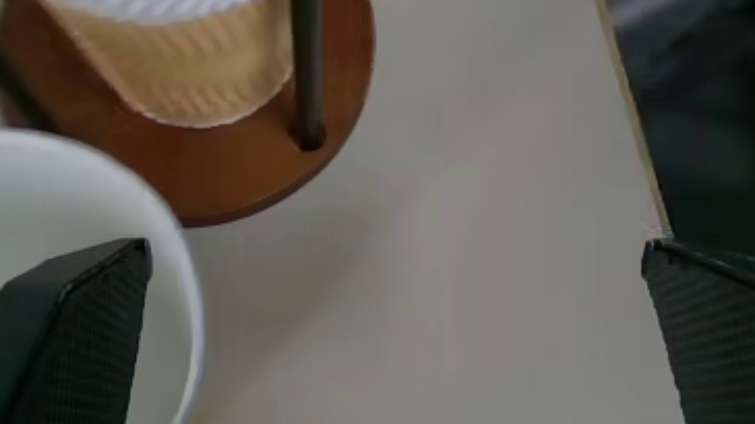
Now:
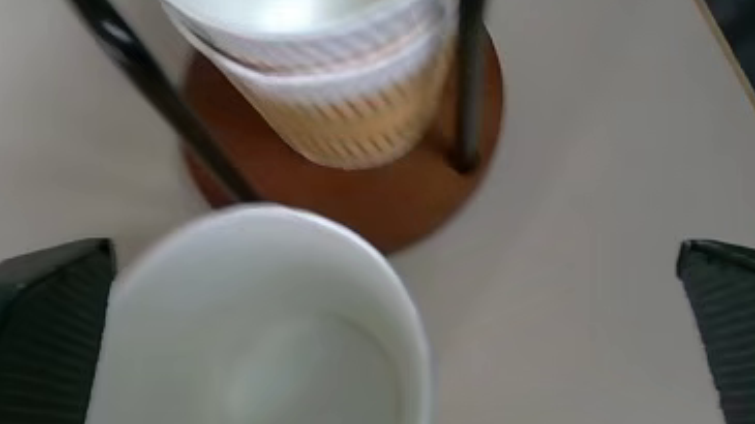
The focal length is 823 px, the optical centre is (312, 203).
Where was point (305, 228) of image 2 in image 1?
[65, 163]
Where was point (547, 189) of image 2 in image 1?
[395, 188]
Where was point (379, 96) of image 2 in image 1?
[200, 27]
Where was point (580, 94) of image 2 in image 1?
[454, 91]
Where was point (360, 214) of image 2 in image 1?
[179, 174]
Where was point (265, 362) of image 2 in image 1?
hidden
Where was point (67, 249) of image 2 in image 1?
on the gripper
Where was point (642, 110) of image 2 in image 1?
[517, 122]
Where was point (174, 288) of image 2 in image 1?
out of view
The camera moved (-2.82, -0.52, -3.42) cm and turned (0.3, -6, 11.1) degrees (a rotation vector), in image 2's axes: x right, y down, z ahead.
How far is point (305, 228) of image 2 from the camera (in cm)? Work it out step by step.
Same point in image 1: (65, 163)
Lens distortion: small
Corrected for the turn = (65, 163) rotated by (-0.3, 6, -11.1) degrees = (153, 207)
Parallax in x = 153 - 305 = -152 px
Pixels from centre = 153 - 312 = -159 px
Depth = (focal length * move right - pixels from centre * move ahead) / parallax = (823 * (-2.82) - (-159) * (-3.42)) / (-152) = (-2320.86 - 543.78) / (-152) = -2864.64 / (-152) = 18.8 cm
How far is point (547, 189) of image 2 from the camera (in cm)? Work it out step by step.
Same point in image 1: (395, 188)
Lens distortion: small
Corrected for the turn = (395, 188) rotated by (-0.3, 6, -11.1) degrees = (479, 168)
Parallax in x = 479 - 547 = -68 px
Pixels from centre = 479 - 312 = 167 px
Depth = (focal length * move right - pixels from centre * move ahead) / parallax = (823 * (-2.82) - 167 * (-3.42)) / (-68) = (-2320.86 - (-571.14)) / (-68) = -1749.72 / (-68) = 25.7 cm
